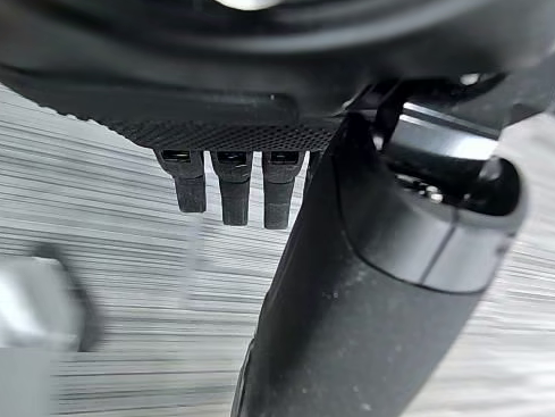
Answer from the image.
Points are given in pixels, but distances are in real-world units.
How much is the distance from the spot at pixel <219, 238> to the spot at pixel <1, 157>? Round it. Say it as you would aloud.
thirty-four centimetres

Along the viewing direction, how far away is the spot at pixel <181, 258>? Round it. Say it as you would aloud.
fifty-nine centimetres

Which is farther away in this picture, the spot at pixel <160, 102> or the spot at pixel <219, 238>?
the spot at pixel <219, 238>

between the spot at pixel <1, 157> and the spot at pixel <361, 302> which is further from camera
the spot at pixel <1, 157>

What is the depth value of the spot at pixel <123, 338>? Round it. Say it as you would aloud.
fifty-six centimetres

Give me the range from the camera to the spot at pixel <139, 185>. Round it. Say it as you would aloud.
fifty-five centimetres

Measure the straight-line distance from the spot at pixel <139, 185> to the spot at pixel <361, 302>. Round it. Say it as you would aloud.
fifty-four centimetres

